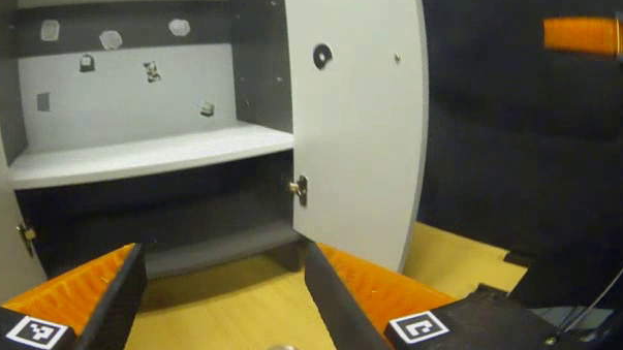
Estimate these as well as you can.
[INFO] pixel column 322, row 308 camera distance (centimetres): 13
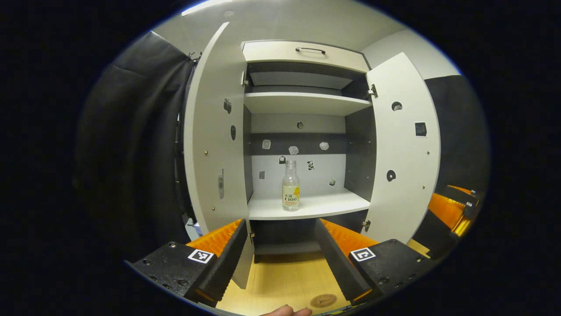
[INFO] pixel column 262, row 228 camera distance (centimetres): 61
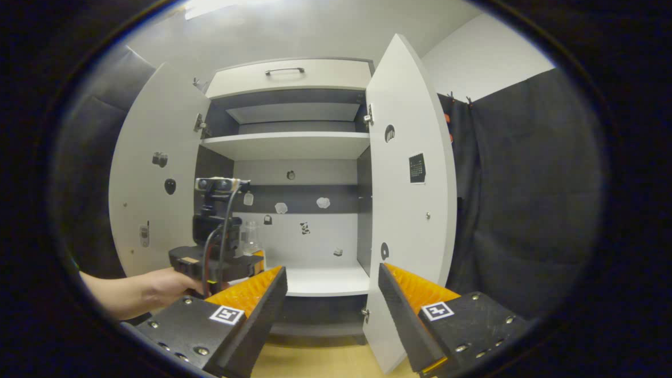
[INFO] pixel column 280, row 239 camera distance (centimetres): 68
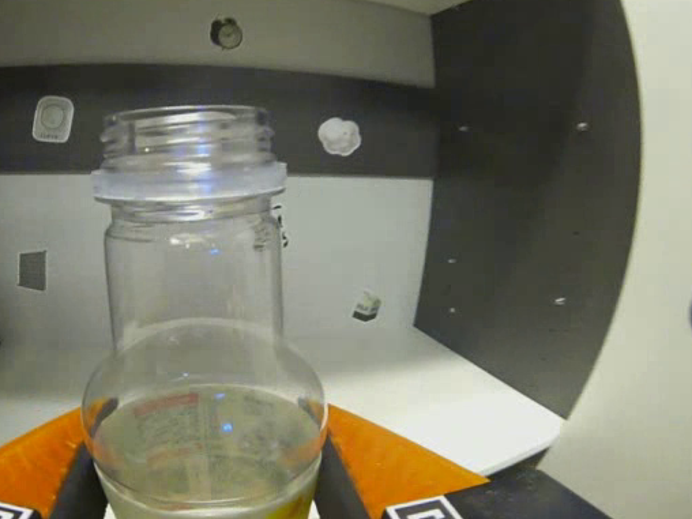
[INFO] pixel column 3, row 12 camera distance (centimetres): 25
